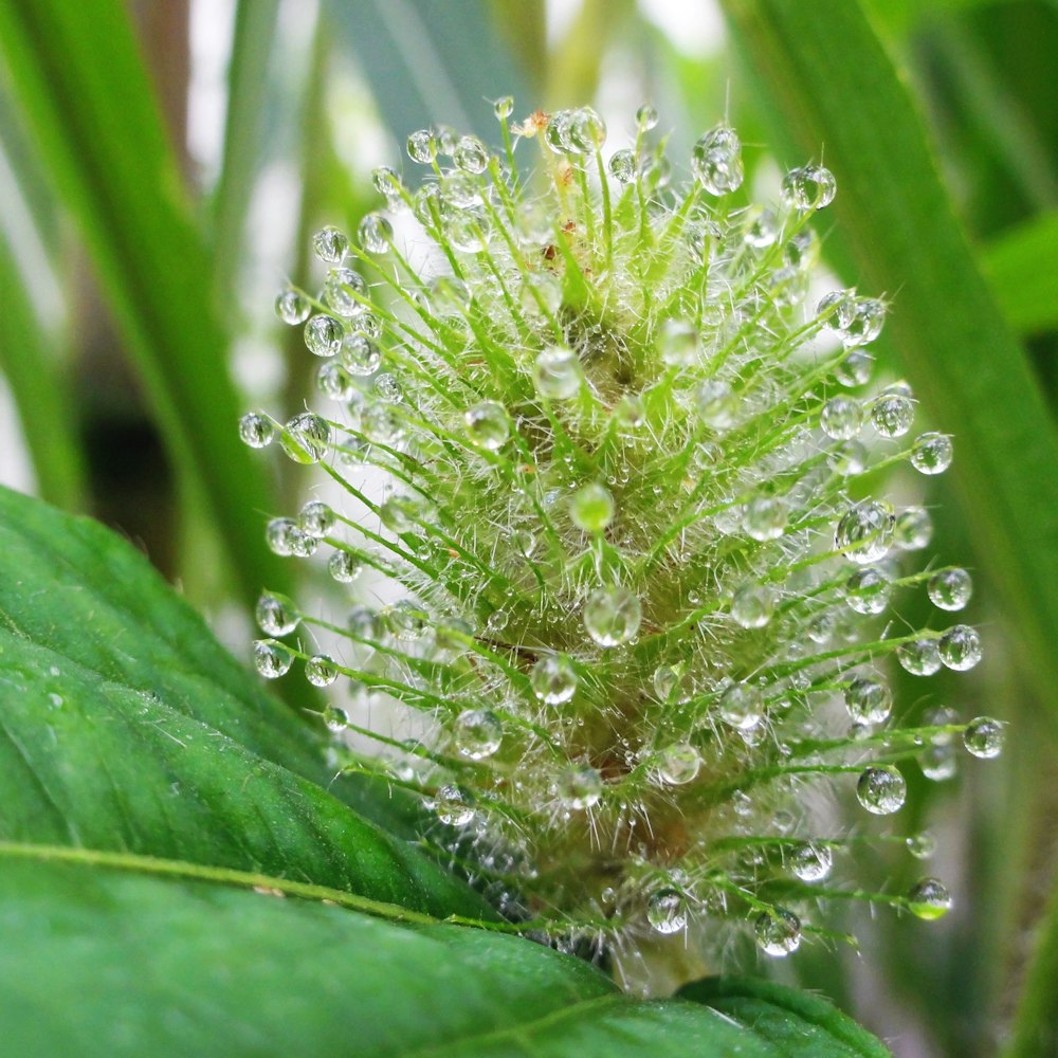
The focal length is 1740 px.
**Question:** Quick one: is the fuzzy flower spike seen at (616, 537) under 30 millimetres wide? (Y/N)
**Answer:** Y.

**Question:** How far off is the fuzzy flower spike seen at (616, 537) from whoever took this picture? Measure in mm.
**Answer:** 42 millimetres.

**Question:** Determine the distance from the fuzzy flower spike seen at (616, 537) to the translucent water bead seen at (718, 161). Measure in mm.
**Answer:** 9 millimetres.

